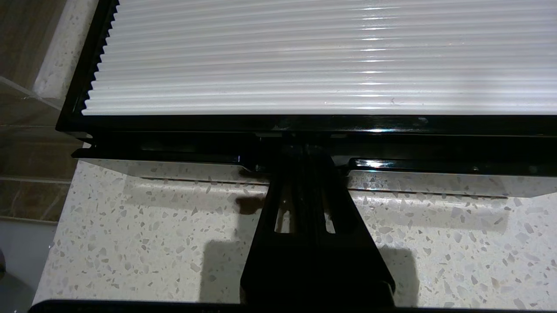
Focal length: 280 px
Taking depth into account, what's the distance between the spot at [167, 43] and the spot at [249, 129] in inches?
Answer:
2.5
how far away is the drawer lip at [173, 155] from the camera in this shot
Give it in inches.
Answer:
5.0
The spot at [249, 129] — depth in inches?
Answer:
4.2
How far from the camera would you say the spot at [119, 189] is in inches?
Answer:
7.4
For the spot at [369, 127] and the spot at [106, 71], whose distance to the camera is larger?
Answer:
spot at [106, 71]
